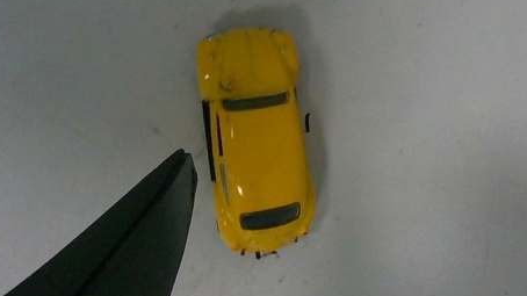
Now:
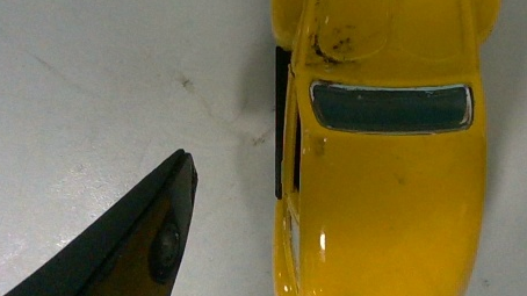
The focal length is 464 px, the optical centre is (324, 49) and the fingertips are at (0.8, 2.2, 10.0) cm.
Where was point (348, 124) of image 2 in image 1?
[239, 110]
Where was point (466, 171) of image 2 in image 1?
[290, 119]
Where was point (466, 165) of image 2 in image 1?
[290, 117]
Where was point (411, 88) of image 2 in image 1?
[264, 95]
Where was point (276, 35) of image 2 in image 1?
[201, 92]
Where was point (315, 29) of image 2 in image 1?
[219, 78]
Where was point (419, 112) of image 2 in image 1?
[268, 101]
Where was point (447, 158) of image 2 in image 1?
[282, 116]
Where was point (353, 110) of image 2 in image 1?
[240, 105]
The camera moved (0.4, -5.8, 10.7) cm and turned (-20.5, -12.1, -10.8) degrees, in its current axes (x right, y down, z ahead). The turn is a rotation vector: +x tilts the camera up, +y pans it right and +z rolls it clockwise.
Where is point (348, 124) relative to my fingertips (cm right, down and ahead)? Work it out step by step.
Same point in image 1: (239, 110)
Lens distortion: small
With the camera's turn undone = (239, 110) rotated by (20.5, 12.1, 10.8) degrees = (344, -65)
Shift in y = -65 - 124 = -189 px
Pixels from centre = -65 - 49 = -114 px
Depth = (focal length · move down - pixels from centre · move ahead) / shift = (464 · (-5.8) - (-114) · 10.7) / (-189) = (-2691.2 - (-1219.8)) / (-189) = -1471.4 / (-189) = 7.8 cm
Right of the camera = (x - centre x) · depth / focal length = (348 - 324) · 7.8 / 464 = 0.4 cm
Down from the camera = (y - centre y) · depth / focal length = (124 - 49) · 7.8 / 464 = 1.3 cm
From the fingertips = (right, down, depth) - fingertips = (0.4, 1.3, 7.8) - (0.8, 2.2, 10.0) = (-0.4, -0.9, -2.2) cm
Would closing now pinch that exact spot? no
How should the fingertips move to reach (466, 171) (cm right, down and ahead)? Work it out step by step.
Same point in image 1: (290, 119)
Lens distortion: small
With the camera's turn undone = (290, 119) rotated by (20.5, 12.1, 10.8) degrees = (392, -47)
Shift in y = -47 - 171 = -218 px
Pixels from centre = -47 - 49 = -96 px
Depth = (focal length · move down - pixels from centre · move ahead) / shift = (464 · (-5.8) - (-96) · 10.7) / (-218) = (-2691.2 - (-1027.2)) / (-218) = -1664 / (-218) = 7.6 cm
Right of the camera = (x - centre x) · depth / focal length = (466 - 324) · 7.6 / 464 = 2.3 cm
Down from the camera = (y - centre y) · depth / focal length = (171 - 49) · 7.6 / 464 = 2.0 cm
From the fingertips = (right, down, depth) - fingertips = (2.3, 2.0, 7.6) - (0.8, 2.2, 10.0) = (1.5, -0.2, -2.4) cm
Would closing now pinch that exact spot? maybe
